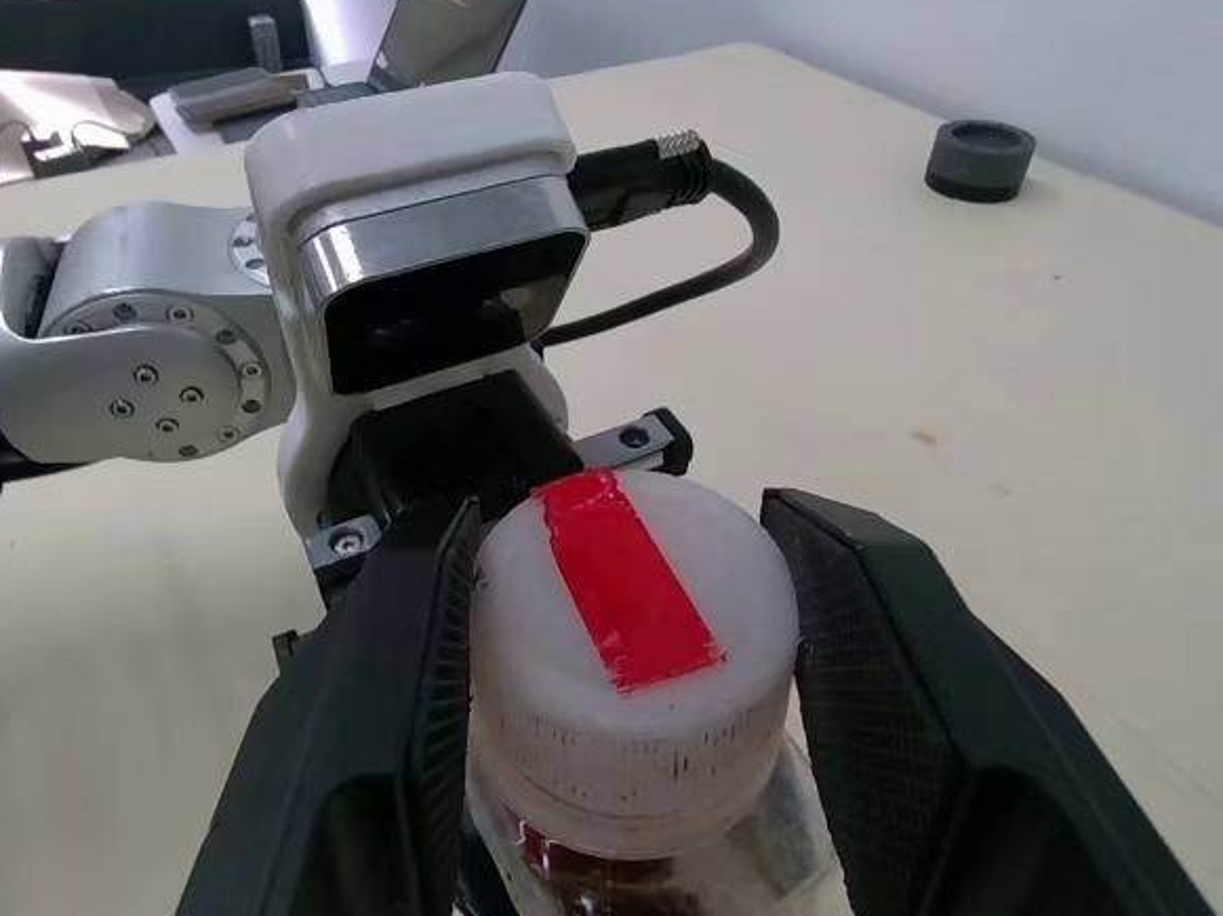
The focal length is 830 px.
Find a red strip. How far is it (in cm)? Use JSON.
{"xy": [649, 632], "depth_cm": 9.0}
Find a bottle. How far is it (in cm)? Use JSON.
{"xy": [645, 805], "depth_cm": 8.8}
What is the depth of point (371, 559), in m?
0.082
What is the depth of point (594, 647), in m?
0.090
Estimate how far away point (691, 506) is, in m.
0.103
